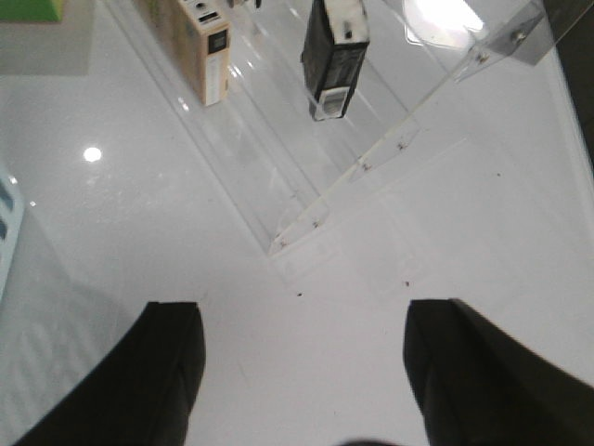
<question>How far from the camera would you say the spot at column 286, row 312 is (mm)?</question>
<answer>around 345mm</answer>
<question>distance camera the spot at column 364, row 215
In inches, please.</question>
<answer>around 15.2in</answer>
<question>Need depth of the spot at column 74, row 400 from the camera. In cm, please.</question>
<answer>around 7.8cm</answer>
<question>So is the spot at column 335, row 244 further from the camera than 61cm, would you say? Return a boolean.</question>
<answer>false</answer>
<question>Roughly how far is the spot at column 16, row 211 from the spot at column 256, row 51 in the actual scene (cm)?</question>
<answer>around 24.8cm</answer>
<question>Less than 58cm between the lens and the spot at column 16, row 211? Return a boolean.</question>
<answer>true</answer>
